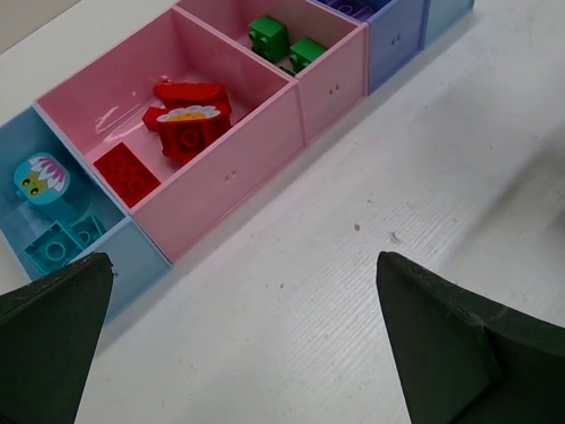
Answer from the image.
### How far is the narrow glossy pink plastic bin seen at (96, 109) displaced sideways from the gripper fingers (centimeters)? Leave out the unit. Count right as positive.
-14.1

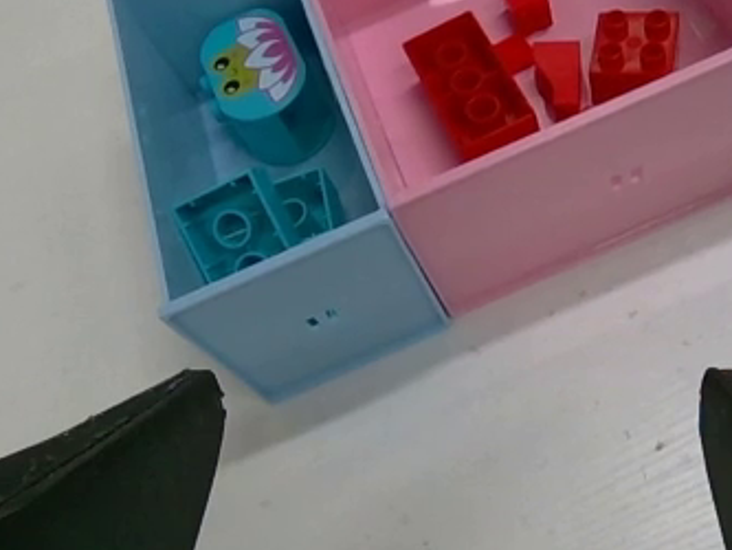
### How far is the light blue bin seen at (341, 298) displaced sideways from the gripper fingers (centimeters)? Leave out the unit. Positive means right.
-4.1

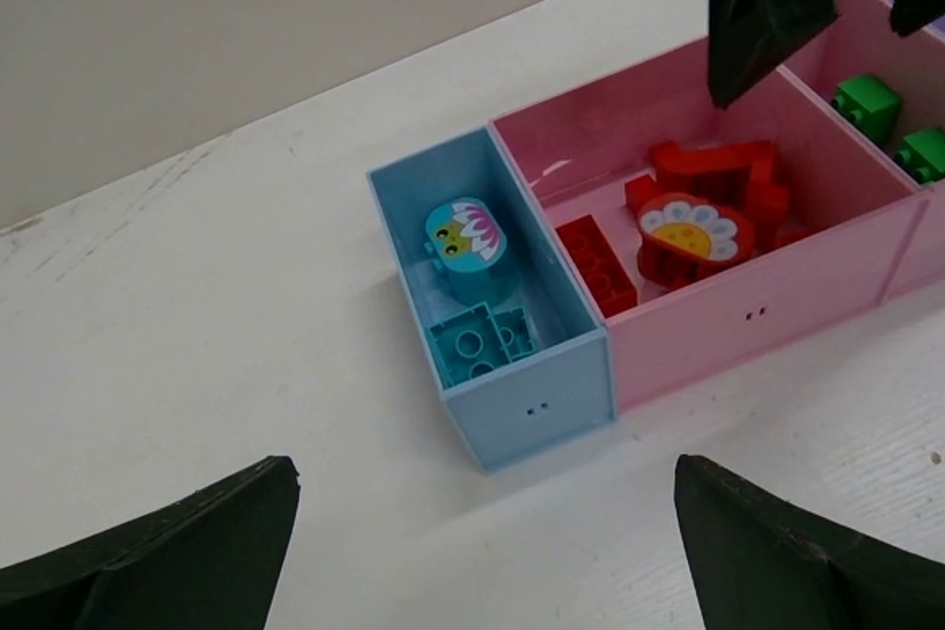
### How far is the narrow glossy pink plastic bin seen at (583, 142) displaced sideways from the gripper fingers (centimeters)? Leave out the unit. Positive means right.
5.3

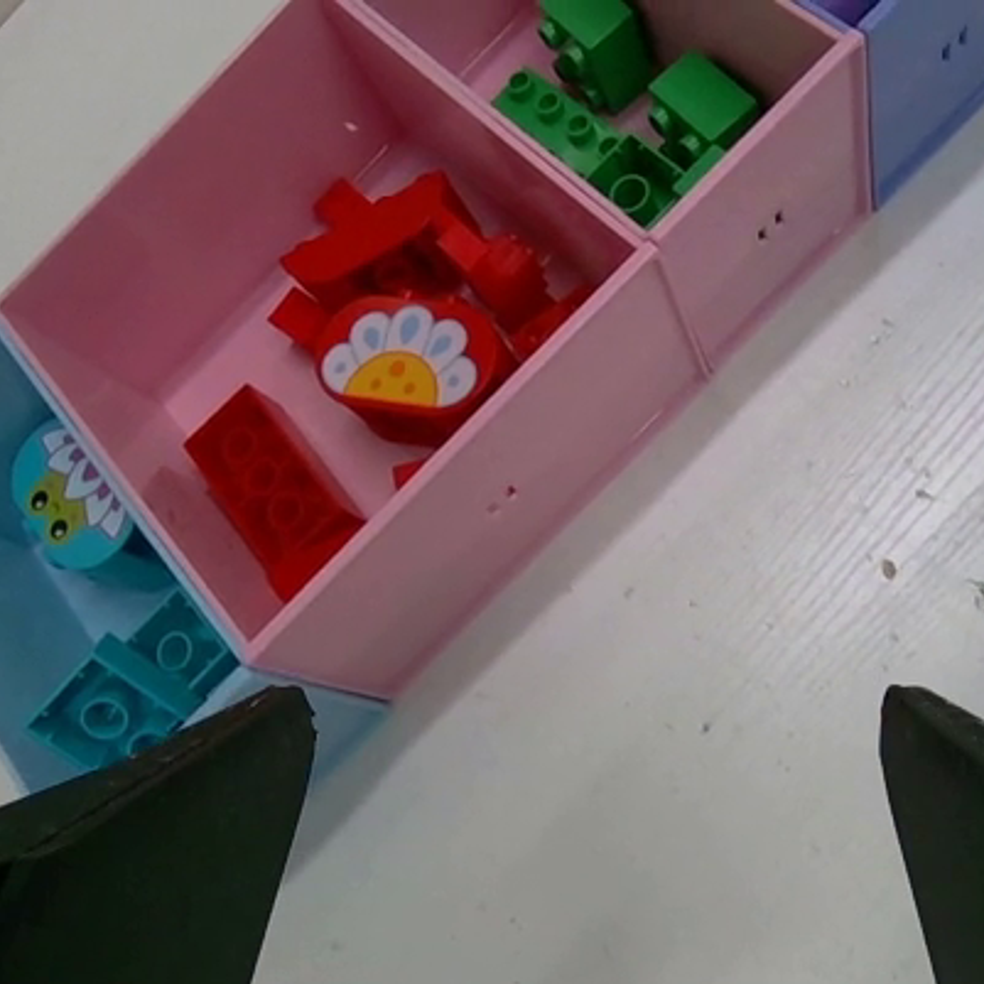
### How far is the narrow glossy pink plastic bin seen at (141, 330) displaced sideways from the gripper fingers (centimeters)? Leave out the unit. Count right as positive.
-16.5

